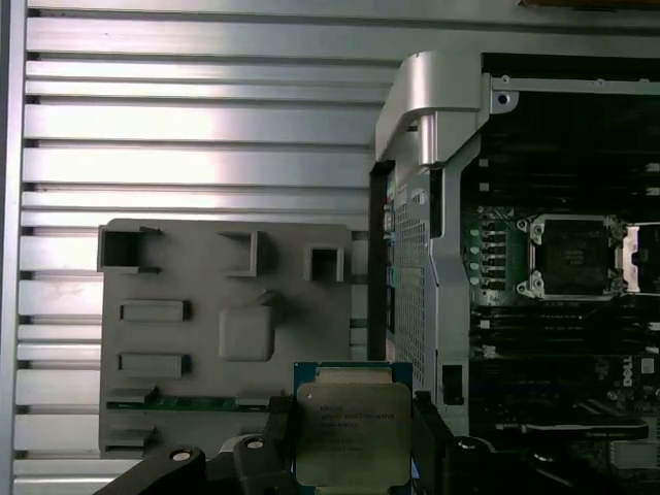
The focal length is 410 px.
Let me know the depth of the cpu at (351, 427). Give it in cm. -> It's roughly 14.9 centimeters from the lens.
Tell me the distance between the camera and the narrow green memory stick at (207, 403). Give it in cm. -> 34.5 centimeters.
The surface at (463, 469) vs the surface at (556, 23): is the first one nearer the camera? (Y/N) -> Y
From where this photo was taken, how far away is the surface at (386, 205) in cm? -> About 35.1 centimeters.
